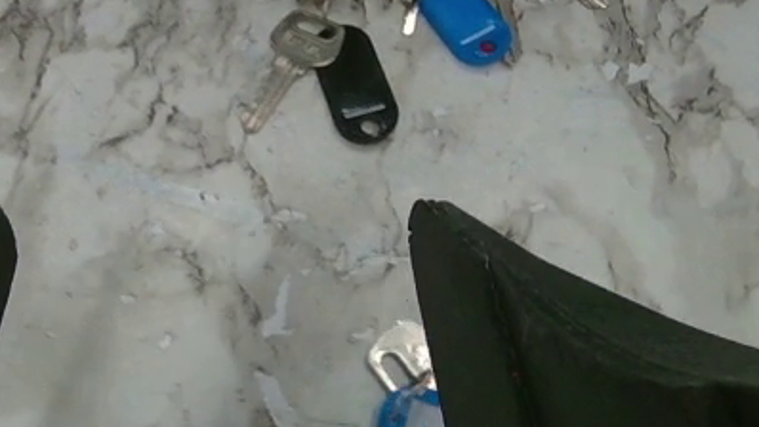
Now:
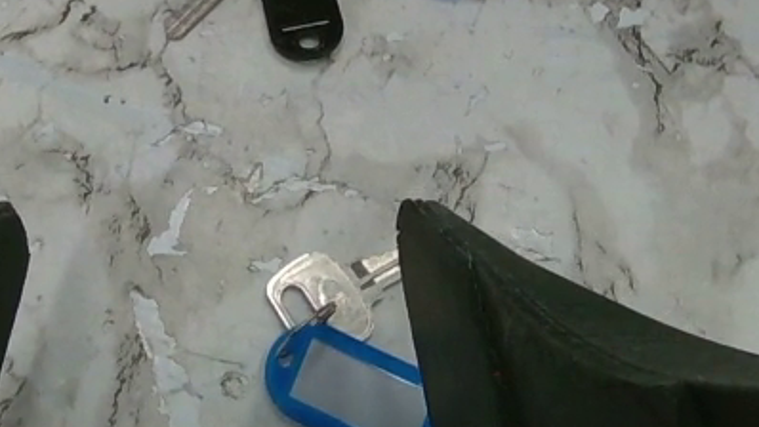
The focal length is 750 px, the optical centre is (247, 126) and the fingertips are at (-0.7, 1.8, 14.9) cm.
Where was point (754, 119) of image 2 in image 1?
[748, 159]
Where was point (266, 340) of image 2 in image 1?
[372, 402]
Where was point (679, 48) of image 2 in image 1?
[681, 98]
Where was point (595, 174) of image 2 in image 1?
[623, 224]
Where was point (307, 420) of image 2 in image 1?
out of view
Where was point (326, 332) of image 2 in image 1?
[424, 392]
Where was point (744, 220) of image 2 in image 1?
[748, 253]
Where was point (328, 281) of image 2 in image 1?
[418, 345]
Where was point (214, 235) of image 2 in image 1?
[315, 313]
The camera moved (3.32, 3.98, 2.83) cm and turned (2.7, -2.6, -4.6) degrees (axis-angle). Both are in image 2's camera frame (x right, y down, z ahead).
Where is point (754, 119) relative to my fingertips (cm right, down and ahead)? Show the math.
Match in image 1: (748, 159)
Lens distortion: small
Without the rotation = (748, 159) rotated by (-2.7, 2.6, 4.6) degrees = (795, 239)
Disparity in y = 239 - 119 = 120 px
Pixels from centre = 239 - 126 = 113 px
Depth = (focal length * move down - pixels from centre * move ahead) / disparity = (750 * 3.98 - 113 * 2.83) / 120 = (2985 - 319.79) / 120 = 2665.21 / 120 = 22.2 cm
Right of the camera ~ 15.2 cm
Down from the camera ~ -0.2 cm
From the fingertips = (right, down, depth) - fingertips = (15.2, -0.2, 22.2) - (-0.7, 1.8, 14.9) = (15.9, -2.0, 7.3) cm
If I closed now, would that point be between the fingertips? no
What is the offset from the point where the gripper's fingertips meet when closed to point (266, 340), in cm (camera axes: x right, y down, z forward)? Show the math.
Match in image 1: (372, 402)
Lens distortion: small
Without the rotation = (372, 402) rotated by (-2.7, 2.6, 4.6) degrees = (385, 456)
Disparity in x = 385 - 266 = 119 px
Pixels from centre = 385 - 247 = 138 px
Depth = (focal length * move right - pixels from centre * move ahead) / disparity = (750 * 3.32 - 138 * 2.83) / 119 = (2490 - 390.54) / 119 = 2099.46 / 119 = 17.6 cm
Right of the camera = (x - centre x) * depth / focal length = (266 - 247) * 17.6 / 750 = 0.4 cm
Down from the camera = (y - centre y) * depth / focal length = (340 - 126) * 17.6 / 750 = 5.0 cm
From the fingertips = (right, down, depth) - fingertips = (0.4, 5.0, 17.6) - (-0.7, 1.8, 14.9) = (1.1, 3.2, 2.7) cm
If I closed now, would that point be between the fingertips? no
